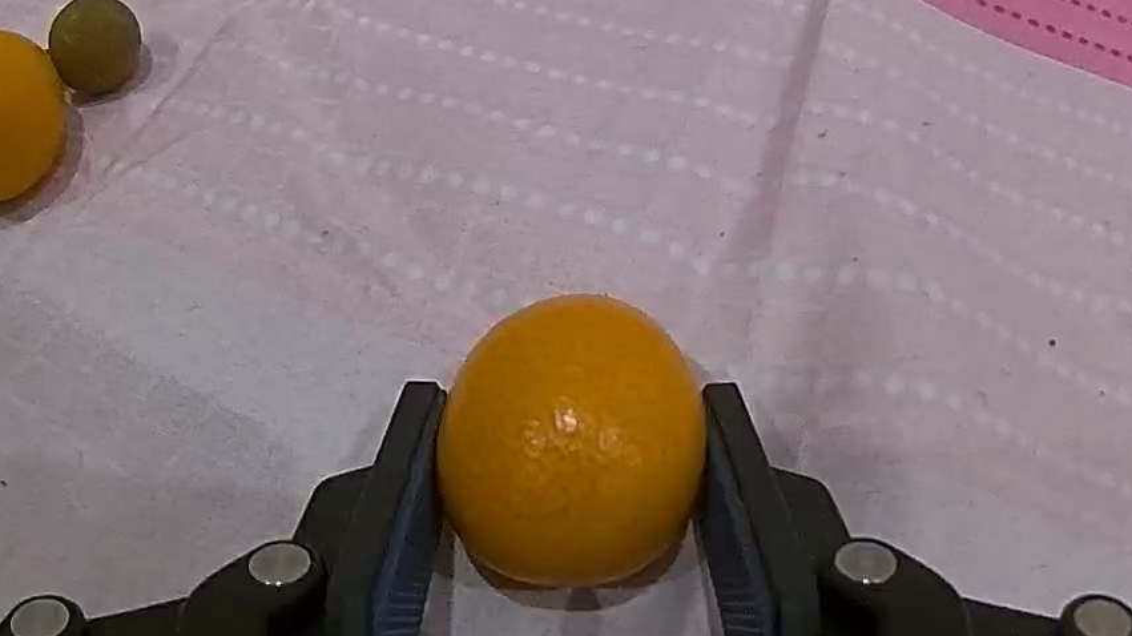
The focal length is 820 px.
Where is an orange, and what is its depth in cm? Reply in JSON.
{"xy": [569, 459], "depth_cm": 9.4}
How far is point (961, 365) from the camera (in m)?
0.13
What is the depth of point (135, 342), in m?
0.14
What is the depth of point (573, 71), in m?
0.18
